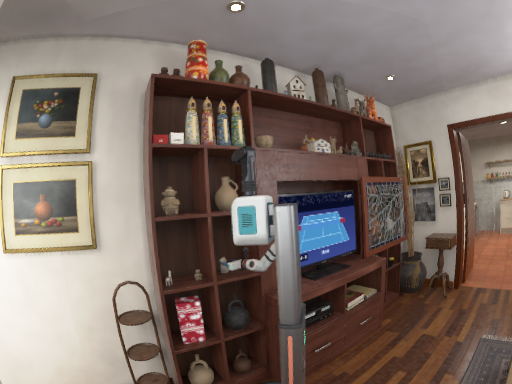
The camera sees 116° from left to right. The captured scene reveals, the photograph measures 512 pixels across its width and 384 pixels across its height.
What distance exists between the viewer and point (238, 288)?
1.807 m

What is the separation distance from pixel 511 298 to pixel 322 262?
2544 millimetres

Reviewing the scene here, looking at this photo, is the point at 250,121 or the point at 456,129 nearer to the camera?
the point at 250,121

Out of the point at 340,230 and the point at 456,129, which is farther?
the point at 456,129

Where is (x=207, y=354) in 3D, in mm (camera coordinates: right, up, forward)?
(-369, -1237, 1622)

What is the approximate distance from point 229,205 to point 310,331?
3.534ft

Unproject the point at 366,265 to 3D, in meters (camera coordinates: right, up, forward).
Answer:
(0.966, -0.643, 1.998)

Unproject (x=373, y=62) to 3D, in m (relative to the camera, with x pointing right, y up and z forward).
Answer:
(1.151, 1.269, 2.062)

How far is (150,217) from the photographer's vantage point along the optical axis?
129.8 cm

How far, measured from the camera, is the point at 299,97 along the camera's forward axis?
2.002 m

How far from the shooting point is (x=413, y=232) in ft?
9.554

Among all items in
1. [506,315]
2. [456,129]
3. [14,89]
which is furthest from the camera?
[456,129]

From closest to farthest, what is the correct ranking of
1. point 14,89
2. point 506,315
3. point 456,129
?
point 14,89, point 506,315, point 456,129

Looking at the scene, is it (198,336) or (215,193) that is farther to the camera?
(215,193)

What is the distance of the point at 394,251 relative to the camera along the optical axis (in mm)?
2727

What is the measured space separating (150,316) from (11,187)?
1187 mm

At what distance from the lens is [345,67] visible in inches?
86.84

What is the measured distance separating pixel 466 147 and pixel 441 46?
6.748 ft

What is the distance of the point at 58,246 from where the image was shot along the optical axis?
1182 mm

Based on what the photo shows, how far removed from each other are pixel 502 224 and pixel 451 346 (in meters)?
5.592

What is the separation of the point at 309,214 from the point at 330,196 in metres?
0.295

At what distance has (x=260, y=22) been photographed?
1.520m

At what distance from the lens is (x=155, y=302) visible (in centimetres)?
148.9
